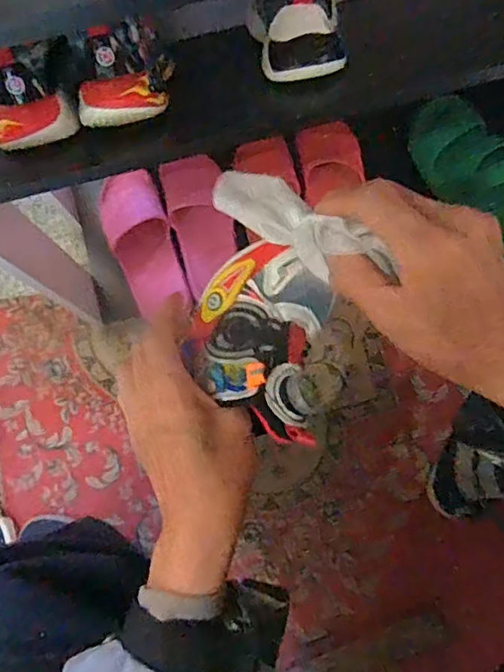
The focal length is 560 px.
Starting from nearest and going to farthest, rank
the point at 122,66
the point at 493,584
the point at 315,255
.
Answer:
the point at 315,255 < the point at 122,66 < the point at 493,584

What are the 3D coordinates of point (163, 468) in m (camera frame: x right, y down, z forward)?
(-0.054, 0.080, 0.341)

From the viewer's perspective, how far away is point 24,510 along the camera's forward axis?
2.578 feet

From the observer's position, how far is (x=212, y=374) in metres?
0.354

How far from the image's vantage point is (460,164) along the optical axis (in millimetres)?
801

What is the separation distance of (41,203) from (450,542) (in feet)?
2.502

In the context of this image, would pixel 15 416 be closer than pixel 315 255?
No

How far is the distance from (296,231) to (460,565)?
61.8 centimetres

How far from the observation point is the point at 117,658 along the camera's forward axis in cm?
31.4

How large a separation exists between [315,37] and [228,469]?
0.360m

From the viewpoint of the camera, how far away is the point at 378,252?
11.55 inches

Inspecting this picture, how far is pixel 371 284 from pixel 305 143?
591mm

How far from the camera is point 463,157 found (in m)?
0.796

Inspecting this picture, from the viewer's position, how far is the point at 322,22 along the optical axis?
17.68 inches

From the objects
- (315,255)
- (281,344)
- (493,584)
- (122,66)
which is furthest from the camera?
(493,584)

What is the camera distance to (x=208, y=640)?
318 millimetres

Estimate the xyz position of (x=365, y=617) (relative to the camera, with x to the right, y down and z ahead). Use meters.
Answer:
(0.151, 0.375, 0.754)

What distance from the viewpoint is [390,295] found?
0.290 meters

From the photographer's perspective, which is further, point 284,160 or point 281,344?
point 284,160

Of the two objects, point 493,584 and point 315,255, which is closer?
point 315,255

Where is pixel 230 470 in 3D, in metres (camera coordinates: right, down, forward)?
(-0.013, 0.080, 0.335)

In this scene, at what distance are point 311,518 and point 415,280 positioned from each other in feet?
1.949

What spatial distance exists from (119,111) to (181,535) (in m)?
0.330
